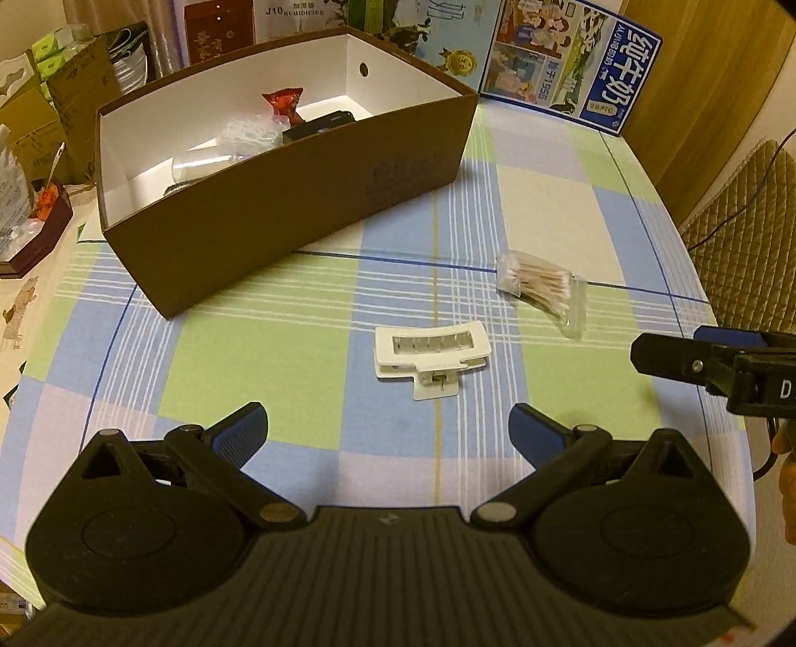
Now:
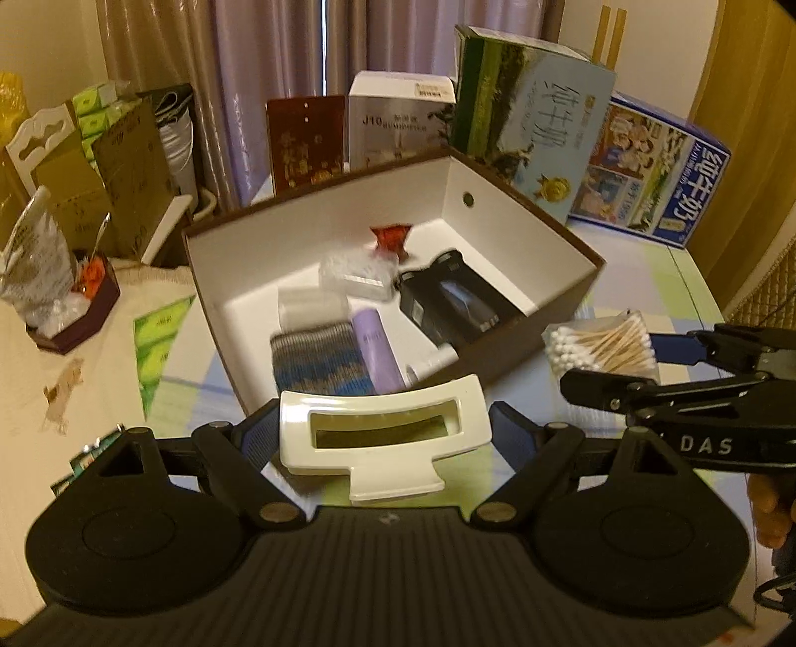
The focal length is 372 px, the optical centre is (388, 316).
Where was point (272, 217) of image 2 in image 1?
[174, 91]
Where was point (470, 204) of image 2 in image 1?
[366, 73]
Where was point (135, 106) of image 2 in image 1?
[89, 44]
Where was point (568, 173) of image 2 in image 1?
[472, 46]
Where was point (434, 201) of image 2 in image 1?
[334, 76]
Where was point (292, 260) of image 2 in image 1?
[196, 132]
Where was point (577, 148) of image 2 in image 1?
[478, 21]
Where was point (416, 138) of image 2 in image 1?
[315, 22]
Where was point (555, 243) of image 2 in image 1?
[435, 88]
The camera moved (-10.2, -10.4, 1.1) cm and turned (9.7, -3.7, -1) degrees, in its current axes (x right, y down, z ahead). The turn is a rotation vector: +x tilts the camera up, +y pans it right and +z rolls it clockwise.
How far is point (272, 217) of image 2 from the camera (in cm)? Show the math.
Match in image 1: (174, 91)
Lens distortion: too large to triangulate
Depth ≈ 36.6 cm
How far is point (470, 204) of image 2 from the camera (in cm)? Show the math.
Match in image 1: (366, 73)
Lens distortion: too large to triangulate
Depth ≈ 45.9 cm
